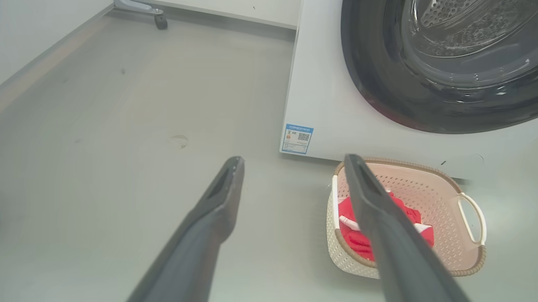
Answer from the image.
the laundry basket depth from viewpoint: 611mm
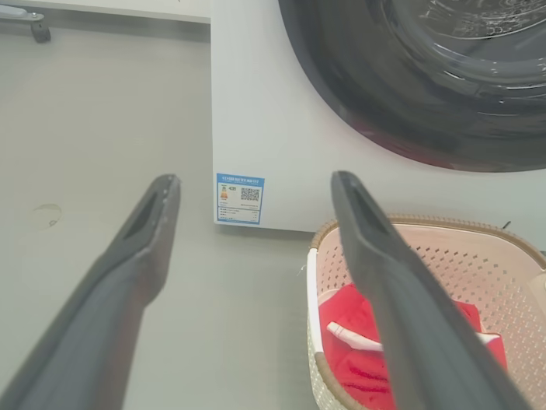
the blue-bordered label depth from viewpoint: 551mm
